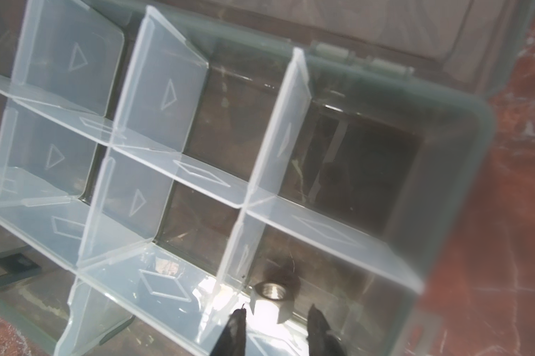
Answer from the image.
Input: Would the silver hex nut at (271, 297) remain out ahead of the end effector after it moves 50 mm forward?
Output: no
